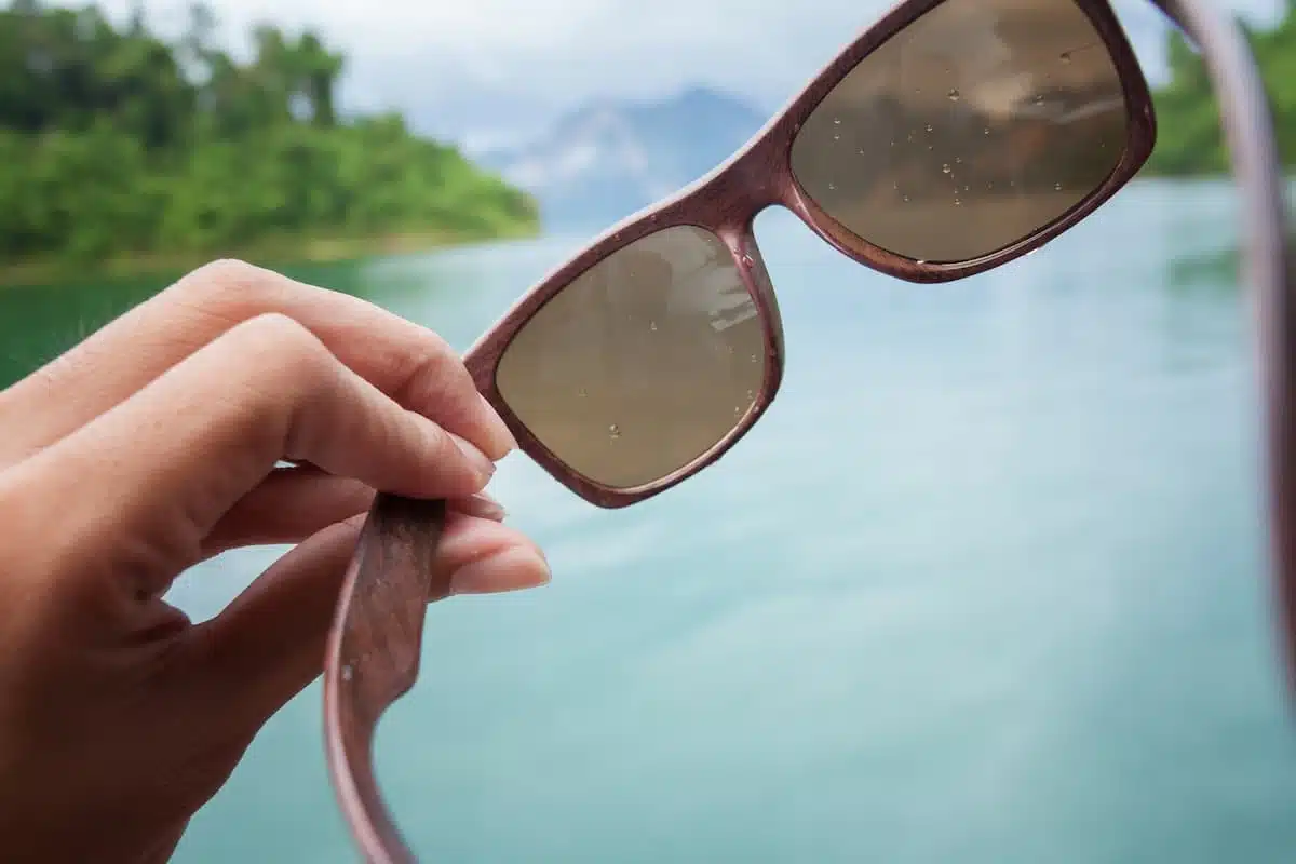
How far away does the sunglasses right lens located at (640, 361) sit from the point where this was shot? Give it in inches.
9.8
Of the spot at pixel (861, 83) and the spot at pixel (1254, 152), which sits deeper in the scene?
spot at pixel (861, 83)
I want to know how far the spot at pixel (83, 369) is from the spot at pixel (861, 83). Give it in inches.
5.5
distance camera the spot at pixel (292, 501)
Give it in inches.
9.3
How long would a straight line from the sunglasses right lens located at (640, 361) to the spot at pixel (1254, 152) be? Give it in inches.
5.1
